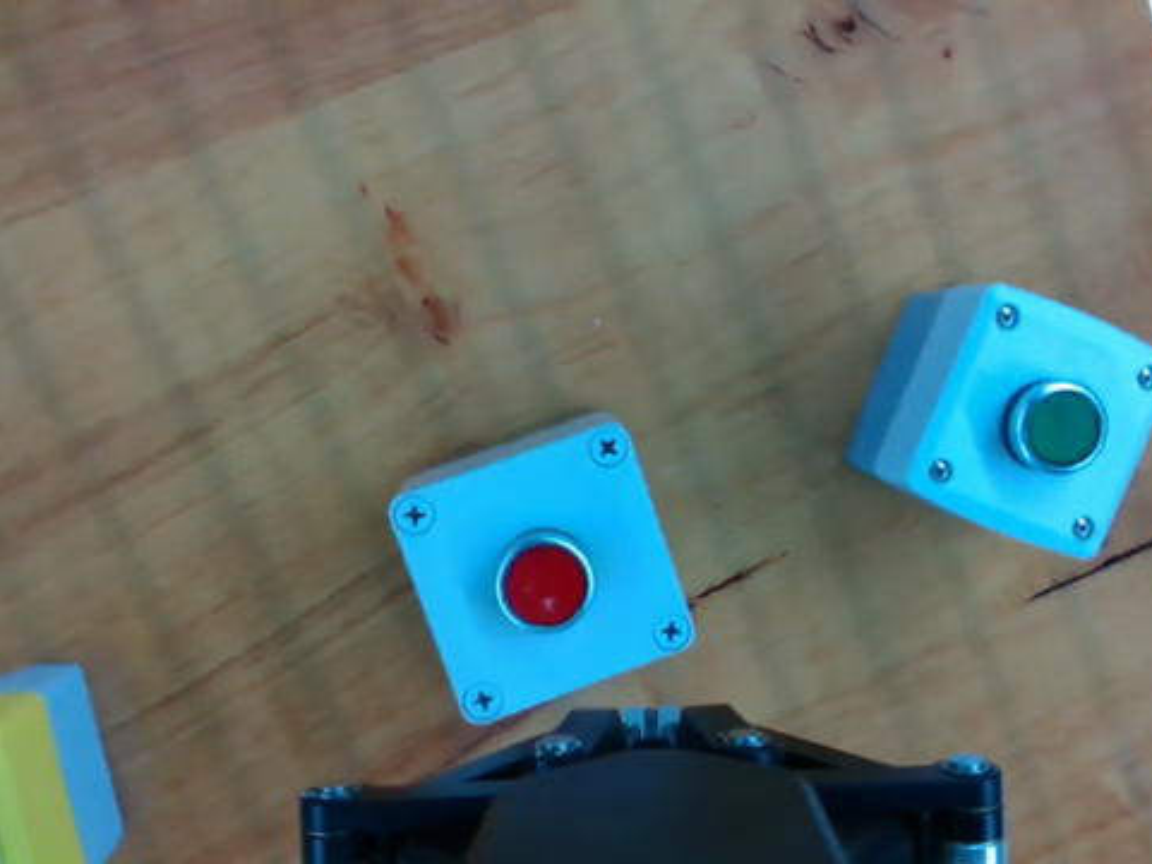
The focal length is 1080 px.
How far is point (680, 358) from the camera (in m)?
0.408
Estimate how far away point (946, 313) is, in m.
0.369
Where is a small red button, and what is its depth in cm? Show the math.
Position in the image: (546, 584)
Opposite edges: (510, 569), (581, 604)
Size in pixels = √((581 - 510)² + (604 - 569)²) = 79 px
Physical size ≈ 2.3 cm
Distance = focal length · physical size / size in pixels = 1080 · 2.3 / 79 = 31.4 cm
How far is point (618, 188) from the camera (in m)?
0.398
